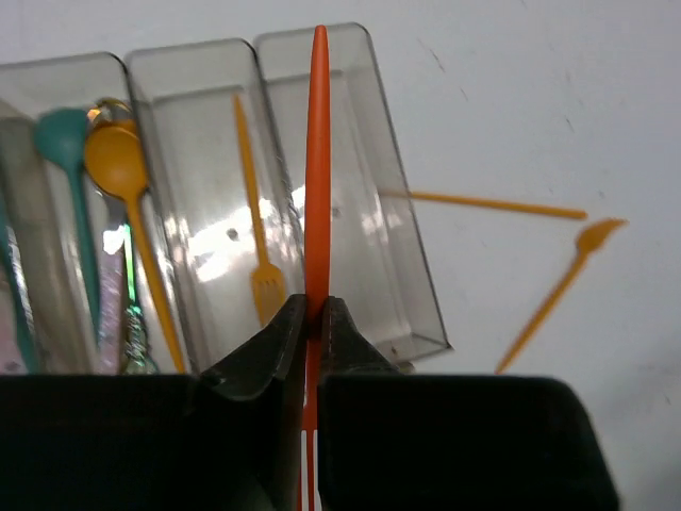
For point [126, 160] and point [418, 212], which is farther from the camera? Use a full sentence. Checking point [126, 160] against point [418, 212], the farther from the camera turns out to be point [418, 212].
please estimate depth for point [382, 190]
Tell me briefly. The depth at point [382, 190] is 327 millimeters.
How far away does point [95, 345] sit from the point where this was shot? Use a full sentence. Seen from the camera, point [95, 345] lies at a depth of 286 millimeters.
From the camera, how far is point [598, 412]? Tell me briefly. The image puts point [598, 412] at a depth of 359 millimeters.
Say the depth of point [94, 287]. Use a full sentence. Relative to the camera, point [94, 287] sits at a depth of 285 millimeters.
Camera distance of point [431, 240]? Use a full sentence. In this image, the depth of point [431, 240] is roughly 341 millimeters.
I'm wondering how far point [431, 240] is from point [598, 412]. Use a full sentence. The segment joining point [598, 412] and point [431, 240] has a length of 212 millimeters.
dist point [95, 345] to point [126, 160]? Tell me briefly. Point [95, 345] and point [126, 160] sit about 129 millimeters from each other.
